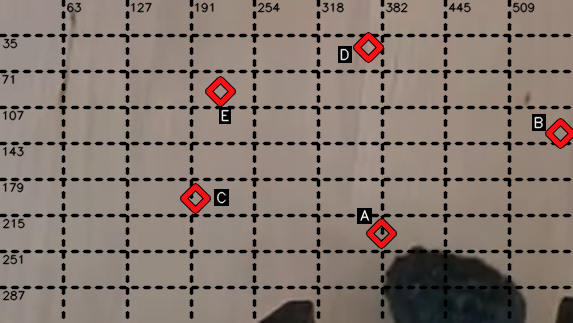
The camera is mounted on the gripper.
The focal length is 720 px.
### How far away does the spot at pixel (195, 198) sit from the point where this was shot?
6.2 inches.

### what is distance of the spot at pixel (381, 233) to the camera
6.0 inches.

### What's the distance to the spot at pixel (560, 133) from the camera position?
6.0 inches.

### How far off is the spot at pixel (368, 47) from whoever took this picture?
6.4 inches.

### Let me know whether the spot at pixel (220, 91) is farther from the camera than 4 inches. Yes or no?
Yes.

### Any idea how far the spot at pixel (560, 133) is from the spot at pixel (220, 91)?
3.0 inches.

